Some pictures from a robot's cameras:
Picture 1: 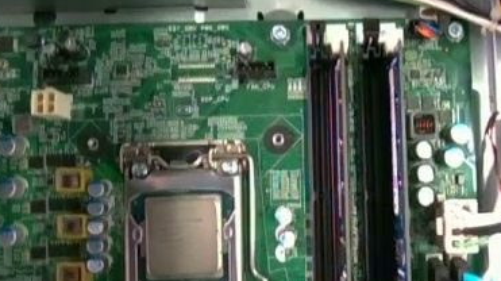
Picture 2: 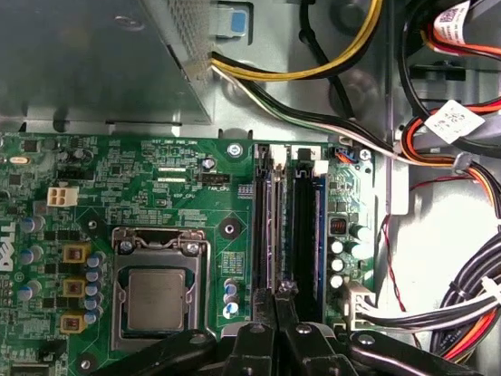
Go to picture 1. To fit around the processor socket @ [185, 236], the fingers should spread 0.030 m.
